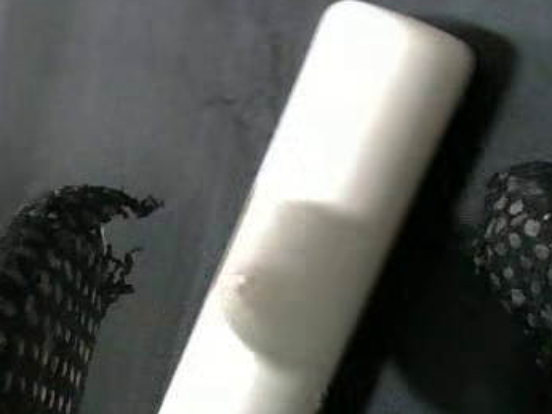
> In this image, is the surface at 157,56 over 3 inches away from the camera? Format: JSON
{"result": true}
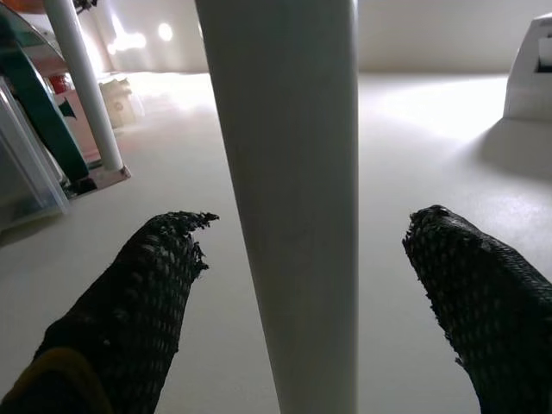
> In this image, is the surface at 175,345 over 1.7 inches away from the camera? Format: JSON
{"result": true}
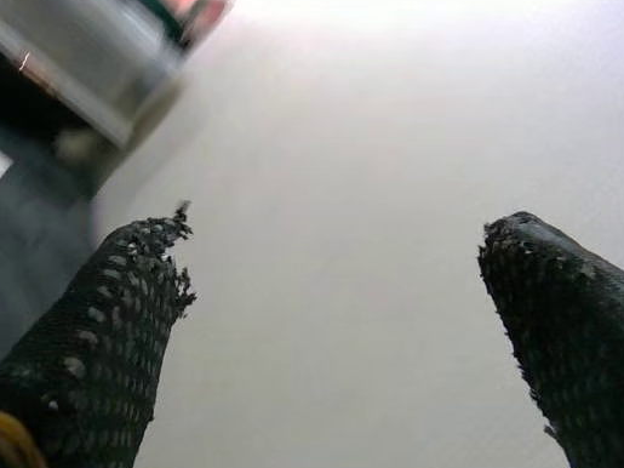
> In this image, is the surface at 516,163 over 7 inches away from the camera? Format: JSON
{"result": true}
